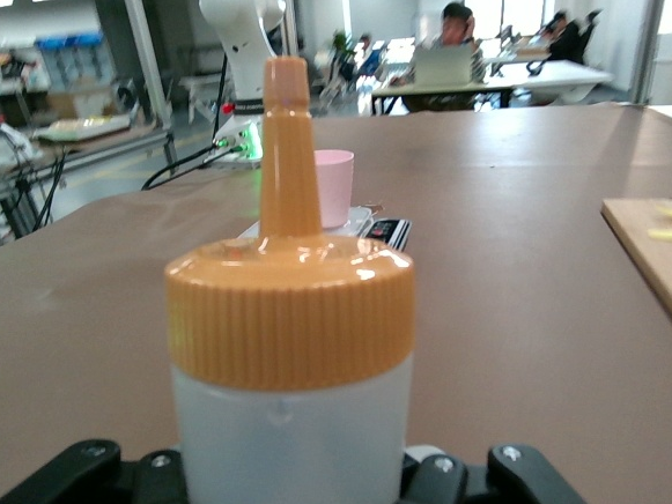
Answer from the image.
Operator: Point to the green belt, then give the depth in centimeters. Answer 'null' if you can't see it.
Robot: null
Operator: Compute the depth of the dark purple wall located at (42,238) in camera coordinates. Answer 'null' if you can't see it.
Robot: null
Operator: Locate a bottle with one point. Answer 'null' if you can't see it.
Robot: (289,326)
